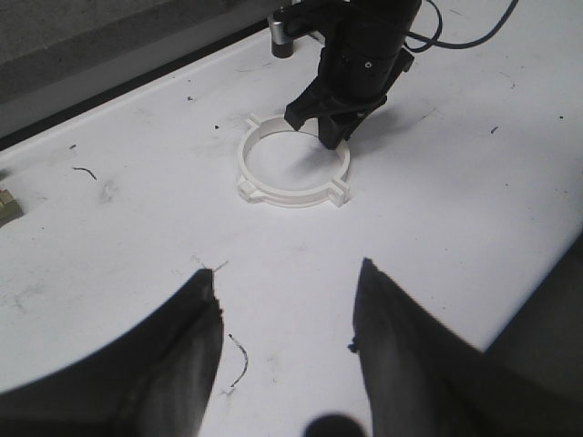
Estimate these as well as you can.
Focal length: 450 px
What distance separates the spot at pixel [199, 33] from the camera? 59.6 cm or so.
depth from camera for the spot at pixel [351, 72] Looks like 38.4 cm.
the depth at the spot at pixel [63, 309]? It's about 38.1 cm away.
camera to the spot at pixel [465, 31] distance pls 67.2 cm from the camera.
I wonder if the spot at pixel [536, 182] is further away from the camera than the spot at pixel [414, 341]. Yes
